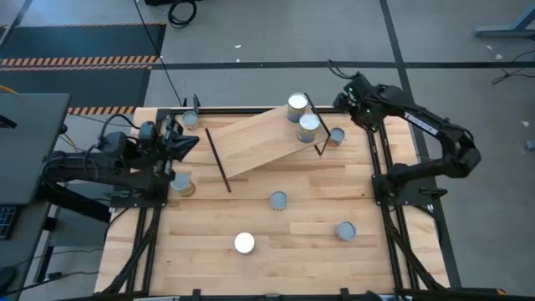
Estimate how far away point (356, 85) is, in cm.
79.7
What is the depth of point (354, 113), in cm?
89.2
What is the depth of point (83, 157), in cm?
73.3
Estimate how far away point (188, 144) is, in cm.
67.1
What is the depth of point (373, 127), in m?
0.910
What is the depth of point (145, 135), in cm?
63.1
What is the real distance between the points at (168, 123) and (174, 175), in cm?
14.5
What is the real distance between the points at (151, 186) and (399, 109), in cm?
81.9
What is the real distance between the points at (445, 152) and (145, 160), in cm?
76.8
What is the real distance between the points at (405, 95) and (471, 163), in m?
0.235
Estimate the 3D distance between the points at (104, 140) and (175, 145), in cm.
16.8
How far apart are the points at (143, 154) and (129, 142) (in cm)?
4.4
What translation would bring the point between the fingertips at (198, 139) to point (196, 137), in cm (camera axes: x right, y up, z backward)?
-0.4, 0.4, 0.2
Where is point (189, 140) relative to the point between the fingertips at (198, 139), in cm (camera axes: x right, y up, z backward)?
-2.2, -0.4, 0.5
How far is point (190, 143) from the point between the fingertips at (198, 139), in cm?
2.3
